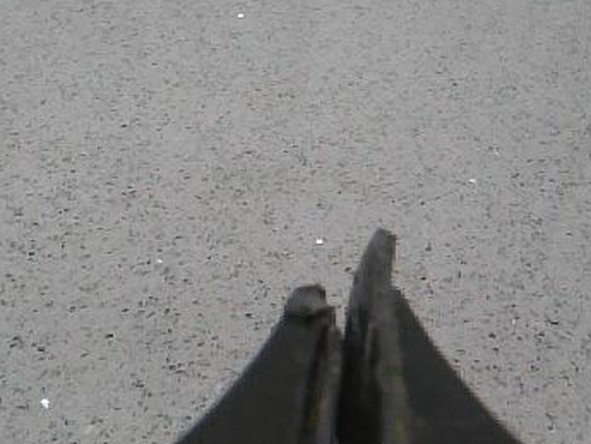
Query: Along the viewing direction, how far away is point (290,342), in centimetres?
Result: 10 centimetres
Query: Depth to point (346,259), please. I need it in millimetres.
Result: 381 millimetres
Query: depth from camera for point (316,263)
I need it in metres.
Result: 0.38 metres
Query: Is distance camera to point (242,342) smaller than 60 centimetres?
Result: yes
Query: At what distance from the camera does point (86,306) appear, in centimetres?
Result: 35 centimetres
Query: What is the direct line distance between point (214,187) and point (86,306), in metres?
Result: 0.09 metres
